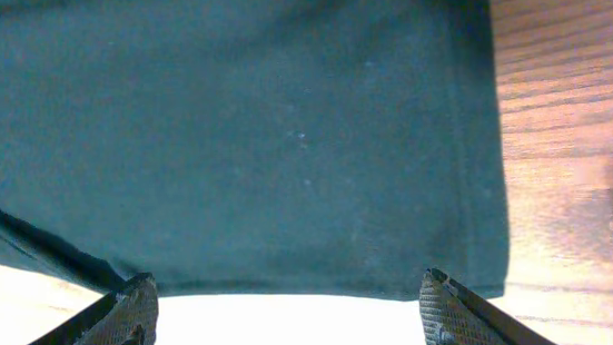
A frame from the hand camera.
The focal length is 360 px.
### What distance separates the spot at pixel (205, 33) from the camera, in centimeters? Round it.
I'd say 17 centimeters.

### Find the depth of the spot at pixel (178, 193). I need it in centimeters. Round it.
Somewhere near 21 centimeters.

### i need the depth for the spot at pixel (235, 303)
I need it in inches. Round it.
Close to 9 inches.

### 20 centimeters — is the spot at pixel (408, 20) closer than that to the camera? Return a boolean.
true

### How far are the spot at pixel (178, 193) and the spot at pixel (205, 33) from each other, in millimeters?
I'd say 92 millimeters.

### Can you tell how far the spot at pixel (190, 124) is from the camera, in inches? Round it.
Its depth is about 7 inches.

